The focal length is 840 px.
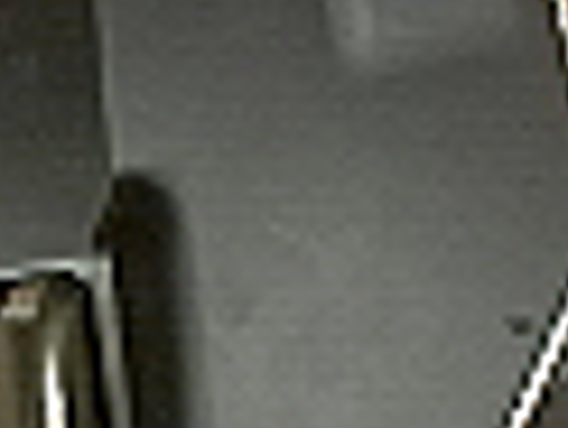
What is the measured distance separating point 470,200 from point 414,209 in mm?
24

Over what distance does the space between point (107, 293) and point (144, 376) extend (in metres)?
0.044

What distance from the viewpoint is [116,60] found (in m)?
0.454

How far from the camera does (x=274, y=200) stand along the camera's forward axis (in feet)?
1.361

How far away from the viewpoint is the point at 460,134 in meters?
0.413

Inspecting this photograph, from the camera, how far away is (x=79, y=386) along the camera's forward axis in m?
0.368

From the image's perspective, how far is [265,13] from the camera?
1.455 feet

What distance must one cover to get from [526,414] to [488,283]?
0.186 ft

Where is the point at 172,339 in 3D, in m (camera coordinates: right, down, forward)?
(-0.053, 0.060, 0.398)

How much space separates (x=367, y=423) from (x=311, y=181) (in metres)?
0.115

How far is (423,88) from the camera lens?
42.1 centimetres

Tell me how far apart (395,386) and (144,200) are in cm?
15.0

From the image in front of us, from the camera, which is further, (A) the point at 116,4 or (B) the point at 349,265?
(A) the point at 116,4

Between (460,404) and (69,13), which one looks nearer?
(460,404)

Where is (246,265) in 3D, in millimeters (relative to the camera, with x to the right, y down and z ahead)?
(-18, 25, 406)

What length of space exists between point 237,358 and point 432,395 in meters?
0.086

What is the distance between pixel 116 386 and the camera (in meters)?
0.388

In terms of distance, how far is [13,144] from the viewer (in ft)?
1.557

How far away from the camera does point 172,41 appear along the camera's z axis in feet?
1.476

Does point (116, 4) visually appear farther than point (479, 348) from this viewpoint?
Yes

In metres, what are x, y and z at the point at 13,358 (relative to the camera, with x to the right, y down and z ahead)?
(-0.116, 0.063, 0.348)
